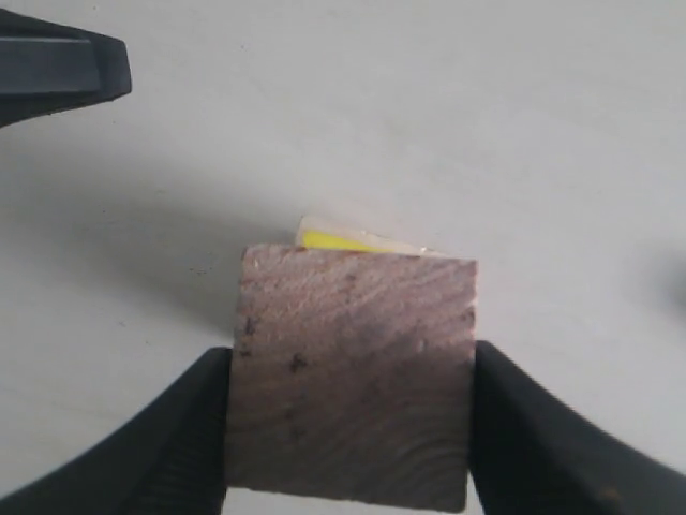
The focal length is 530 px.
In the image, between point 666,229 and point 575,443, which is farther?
point 666,229

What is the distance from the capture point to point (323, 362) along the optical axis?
10.3 cm

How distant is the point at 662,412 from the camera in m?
0.32

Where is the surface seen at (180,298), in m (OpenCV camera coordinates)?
(-0.099, 0.038, 0.326)

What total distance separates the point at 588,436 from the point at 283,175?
0.28 m

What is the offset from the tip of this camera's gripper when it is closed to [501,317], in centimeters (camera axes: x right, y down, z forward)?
(9.6, 1.5, 20.3)

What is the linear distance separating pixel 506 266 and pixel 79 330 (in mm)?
264

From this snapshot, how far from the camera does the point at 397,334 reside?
103mm

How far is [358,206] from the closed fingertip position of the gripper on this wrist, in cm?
21.8

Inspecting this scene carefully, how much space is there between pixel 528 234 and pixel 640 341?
91 millimetres

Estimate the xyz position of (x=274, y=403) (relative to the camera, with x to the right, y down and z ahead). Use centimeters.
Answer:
(-1.3, 3.2, 10.2)

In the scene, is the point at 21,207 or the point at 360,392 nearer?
the point at 360,392

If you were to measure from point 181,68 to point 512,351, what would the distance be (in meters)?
0.27

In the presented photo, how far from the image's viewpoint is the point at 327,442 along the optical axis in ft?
0.26

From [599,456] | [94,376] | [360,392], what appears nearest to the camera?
[599,456]

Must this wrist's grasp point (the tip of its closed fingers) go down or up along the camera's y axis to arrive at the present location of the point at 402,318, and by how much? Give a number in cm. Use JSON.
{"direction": "up", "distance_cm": 1.8}

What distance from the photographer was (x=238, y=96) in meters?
0.34

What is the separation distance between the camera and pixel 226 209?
0.33 meters

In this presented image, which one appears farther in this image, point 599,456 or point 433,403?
point 433,403

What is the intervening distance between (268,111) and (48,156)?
0.464ft

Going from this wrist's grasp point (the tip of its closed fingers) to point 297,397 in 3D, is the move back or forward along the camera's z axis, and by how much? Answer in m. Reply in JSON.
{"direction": "back", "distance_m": 0.018}

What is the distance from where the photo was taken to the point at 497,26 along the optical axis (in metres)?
0.35

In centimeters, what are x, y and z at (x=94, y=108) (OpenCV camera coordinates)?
(-15.8, -8.2, 34.0)

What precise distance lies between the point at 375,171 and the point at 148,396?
195 mm

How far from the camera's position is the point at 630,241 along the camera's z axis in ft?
1.08

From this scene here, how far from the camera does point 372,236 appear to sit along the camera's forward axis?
1.042 feet

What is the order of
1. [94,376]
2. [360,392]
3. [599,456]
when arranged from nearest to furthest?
[599,456]
[360,392]
[94,376]
